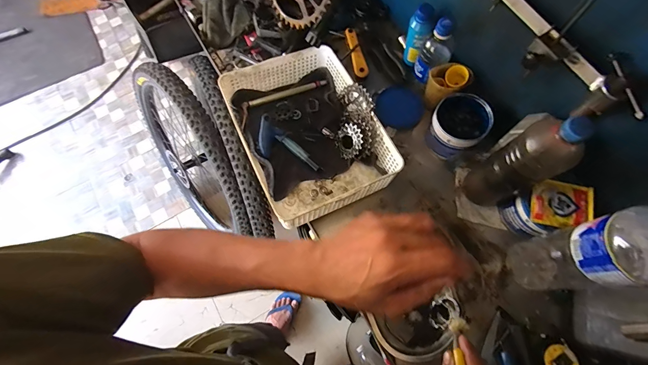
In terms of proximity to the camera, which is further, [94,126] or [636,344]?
[94,126]

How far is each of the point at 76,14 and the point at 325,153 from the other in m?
2.126

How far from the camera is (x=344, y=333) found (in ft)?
4.224

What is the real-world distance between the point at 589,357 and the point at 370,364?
868mm

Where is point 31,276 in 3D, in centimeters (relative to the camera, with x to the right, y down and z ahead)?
(-22.4, 7.2, 24.4)

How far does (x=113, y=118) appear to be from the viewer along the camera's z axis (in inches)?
67.45

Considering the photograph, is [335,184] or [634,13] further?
[335,184]

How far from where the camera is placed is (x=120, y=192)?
1.555 m

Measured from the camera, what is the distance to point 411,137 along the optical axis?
683mm

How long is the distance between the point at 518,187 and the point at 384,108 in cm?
31.1

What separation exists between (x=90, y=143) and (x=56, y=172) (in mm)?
206

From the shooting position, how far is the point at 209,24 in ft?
2.482

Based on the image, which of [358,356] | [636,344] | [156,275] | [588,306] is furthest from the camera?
[358,356]

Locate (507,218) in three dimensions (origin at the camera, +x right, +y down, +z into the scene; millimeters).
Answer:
(337, 66, 584)

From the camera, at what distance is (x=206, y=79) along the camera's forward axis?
89.8cm

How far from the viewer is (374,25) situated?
763 millimetres

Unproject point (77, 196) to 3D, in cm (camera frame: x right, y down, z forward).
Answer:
(-118.4, 6.6, 153.2)

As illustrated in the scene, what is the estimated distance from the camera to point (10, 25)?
6.095 ft

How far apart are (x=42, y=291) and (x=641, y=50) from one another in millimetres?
647

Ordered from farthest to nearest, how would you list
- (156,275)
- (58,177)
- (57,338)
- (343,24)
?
(58,177) > (343,24) > (156,275) > (57,338)

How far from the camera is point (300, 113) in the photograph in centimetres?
67.9

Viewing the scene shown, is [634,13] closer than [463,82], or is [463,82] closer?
[634,13]

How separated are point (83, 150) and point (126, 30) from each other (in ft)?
2.505
